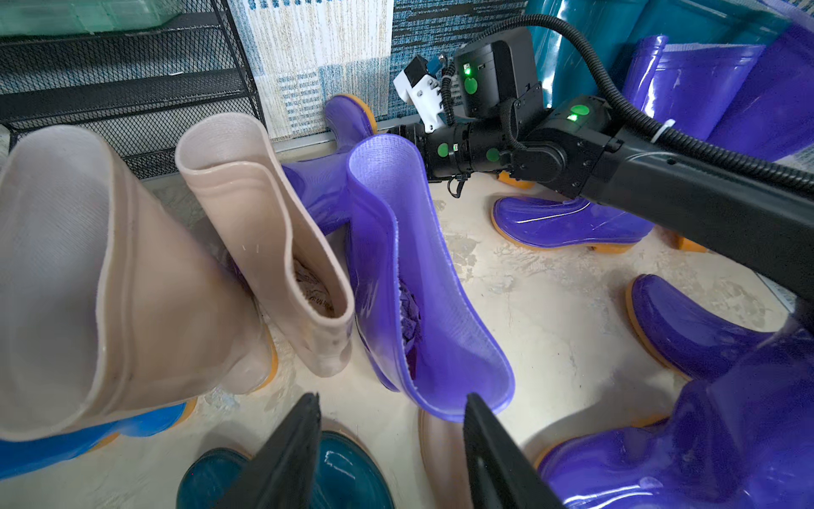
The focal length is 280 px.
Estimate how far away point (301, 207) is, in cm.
15.8
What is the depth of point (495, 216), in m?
0.47
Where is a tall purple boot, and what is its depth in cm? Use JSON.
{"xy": [730, 453], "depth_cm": 24.9}
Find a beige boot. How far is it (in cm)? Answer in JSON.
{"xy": [131, 324], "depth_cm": 13.9}
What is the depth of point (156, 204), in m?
0.19
